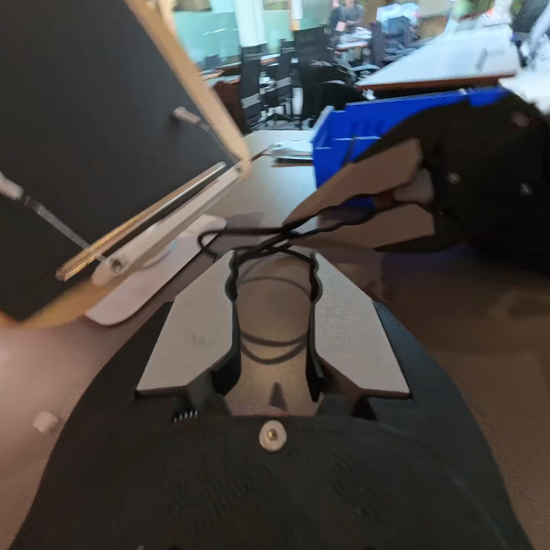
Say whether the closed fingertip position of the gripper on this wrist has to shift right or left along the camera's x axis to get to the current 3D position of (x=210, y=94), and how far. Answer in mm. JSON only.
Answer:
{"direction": "left", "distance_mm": 88}

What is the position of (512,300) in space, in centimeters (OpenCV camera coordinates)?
(22.1, 2.4, 21.5)

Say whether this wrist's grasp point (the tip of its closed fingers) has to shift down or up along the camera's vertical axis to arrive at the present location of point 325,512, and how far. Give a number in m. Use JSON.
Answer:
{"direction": "down", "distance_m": 0.056}

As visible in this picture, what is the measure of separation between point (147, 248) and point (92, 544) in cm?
19.7

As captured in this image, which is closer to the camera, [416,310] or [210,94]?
[416,310]

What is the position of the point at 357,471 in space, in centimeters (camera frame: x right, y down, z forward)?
(1.6, 3.8, 4.5)

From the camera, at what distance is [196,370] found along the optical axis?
0.220 feet

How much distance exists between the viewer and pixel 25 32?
186 mm

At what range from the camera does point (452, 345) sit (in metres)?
0.194

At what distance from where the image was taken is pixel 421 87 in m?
1.245

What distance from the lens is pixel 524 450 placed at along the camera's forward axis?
5.59 inches

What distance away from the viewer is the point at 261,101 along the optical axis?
264.8cm

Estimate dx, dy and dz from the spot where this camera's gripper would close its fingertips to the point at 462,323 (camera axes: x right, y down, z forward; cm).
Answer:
(16.8, 5.9, 5.4)

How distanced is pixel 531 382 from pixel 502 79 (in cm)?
160.6

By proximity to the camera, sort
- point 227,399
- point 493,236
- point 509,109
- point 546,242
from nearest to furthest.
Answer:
point 509,109, point 227,399, point 546,242, point 493,236

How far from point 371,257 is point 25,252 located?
0.317m

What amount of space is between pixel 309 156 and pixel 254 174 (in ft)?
0.432

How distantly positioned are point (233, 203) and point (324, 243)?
306mm

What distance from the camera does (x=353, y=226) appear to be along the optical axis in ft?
0.541

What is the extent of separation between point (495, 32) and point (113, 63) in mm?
4380

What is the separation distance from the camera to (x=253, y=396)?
0.188 m

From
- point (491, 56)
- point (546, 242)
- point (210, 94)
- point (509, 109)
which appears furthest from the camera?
point (491, 56)

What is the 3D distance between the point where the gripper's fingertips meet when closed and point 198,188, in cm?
16.7

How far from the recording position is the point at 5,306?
151mm

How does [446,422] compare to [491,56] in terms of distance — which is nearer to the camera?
[446,422]

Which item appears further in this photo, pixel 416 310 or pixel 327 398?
pixel 416 310

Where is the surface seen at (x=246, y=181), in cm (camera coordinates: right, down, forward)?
(-6.2, -20.4, 50.4)
